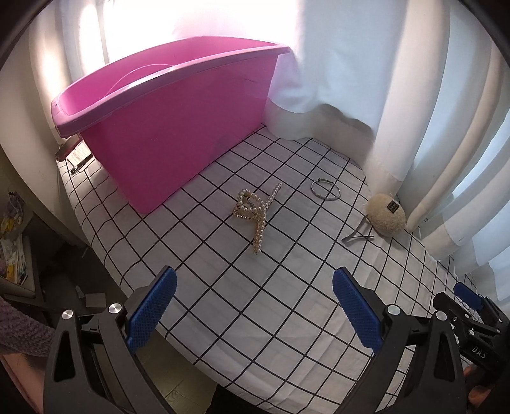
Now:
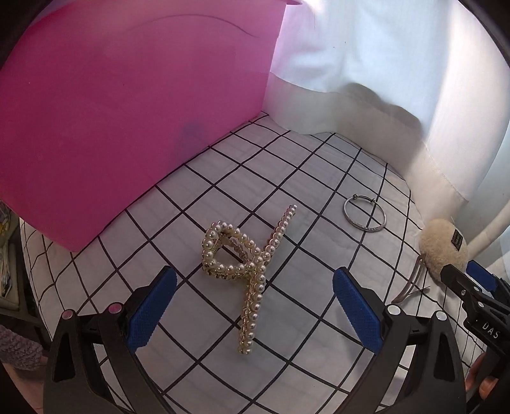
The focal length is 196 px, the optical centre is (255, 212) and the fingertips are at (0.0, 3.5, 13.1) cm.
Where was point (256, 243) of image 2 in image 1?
[262, 201]
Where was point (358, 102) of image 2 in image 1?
[328, 116]
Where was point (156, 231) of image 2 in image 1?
[203, 198]
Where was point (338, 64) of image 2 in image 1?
[312, 94]
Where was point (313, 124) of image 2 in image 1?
[296, 133]
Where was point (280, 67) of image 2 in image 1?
[274, 95]
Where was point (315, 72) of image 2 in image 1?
[296, 101]
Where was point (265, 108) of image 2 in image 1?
[264, 121]
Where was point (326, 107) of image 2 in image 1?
[305, 120]
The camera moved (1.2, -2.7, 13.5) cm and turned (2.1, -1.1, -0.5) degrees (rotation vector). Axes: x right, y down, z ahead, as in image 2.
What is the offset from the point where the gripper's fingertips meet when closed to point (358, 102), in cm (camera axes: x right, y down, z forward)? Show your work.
In image 1: (328, 116)
Lens distortion: too large to triangulate
Depth ≈ 21.1 cm
Right of the camera ≈ 14.2 cm
Down from the camera ≈ -15.2 cm
Offset = (right, down, depth) − fingertips = (14.2, -15.2, 21.1) − (0.0, 3.5, 13.1) = (14.2, -18.7, 8.0) cm
Would closing now pinch that exact spot? no
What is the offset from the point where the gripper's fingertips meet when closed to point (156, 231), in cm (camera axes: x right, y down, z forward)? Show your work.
In image 1: (203, 198)
Lens distortion: too large to triangulate
Depth ≈ 14.9 cm
Right of the camera ≈ -8.3 cm
Down from the camera ≈ 1.5 cm
Offset = (right, down, depth) − fingertips = (-8.3, 1.5, 14.9) − (0.0, 3.5, 13.1) = (-8.3, -2.0, 1.8) cm
Would closing now pinch that exact spot? no
